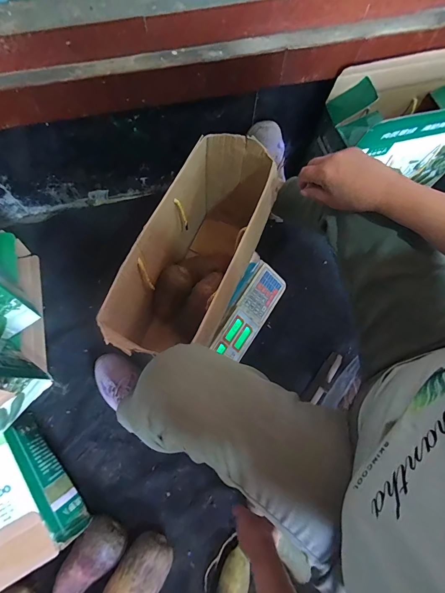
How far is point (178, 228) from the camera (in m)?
0.579
